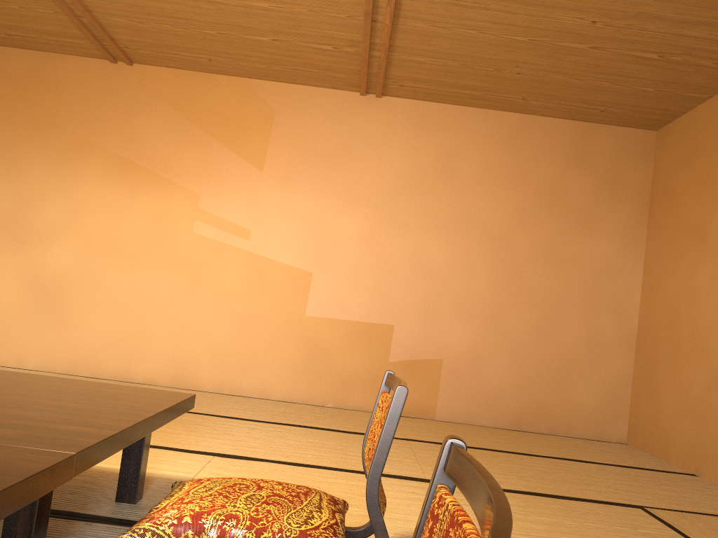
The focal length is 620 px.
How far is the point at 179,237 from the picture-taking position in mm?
4880

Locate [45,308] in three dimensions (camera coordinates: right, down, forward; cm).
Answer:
(-243, 21, 483)

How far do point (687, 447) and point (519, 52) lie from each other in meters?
2.75

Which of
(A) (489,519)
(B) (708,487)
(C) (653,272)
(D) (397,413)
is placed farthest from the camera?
(C) (653,272)

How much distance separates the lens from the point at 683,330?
423cm

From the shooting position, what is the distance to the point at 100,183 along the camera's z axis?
489 cm

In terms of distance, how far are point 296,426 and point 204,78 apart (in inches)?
114

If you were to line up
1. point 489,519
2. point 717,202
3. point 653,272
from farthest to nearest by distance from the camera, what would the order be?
point 653,272 > point 717,202 > point 489,519

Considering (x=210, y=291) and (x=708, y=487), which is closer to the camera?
(x=708, y=487)

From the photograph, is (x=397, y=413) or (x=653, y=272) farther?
(x=653, y=272)

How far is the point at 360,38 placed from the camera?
158 inches

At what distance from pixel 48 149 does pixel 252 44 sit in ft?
6.25

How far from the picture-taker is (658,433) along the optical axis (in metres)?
4.39

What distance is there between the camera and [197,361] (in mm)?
4824

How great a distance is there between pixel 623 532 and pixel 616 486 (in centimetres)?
88

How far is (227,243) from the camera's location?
4.88m

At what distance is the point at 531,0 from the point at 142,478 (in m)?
2.98

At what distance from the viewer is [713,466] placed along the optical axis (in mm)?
3706

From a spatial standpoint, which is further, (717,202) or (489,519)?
(717,202)

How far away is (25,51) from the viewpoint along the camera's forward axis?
494 cm

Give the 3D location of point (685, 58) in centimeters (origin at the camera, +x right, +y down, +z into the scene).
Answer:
(196, -134, 374)

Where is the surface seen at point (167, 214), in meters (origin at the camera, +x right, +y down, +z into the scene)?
(-1.50, -0.53, 4.89)

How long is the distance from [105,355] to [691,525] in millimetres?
4037
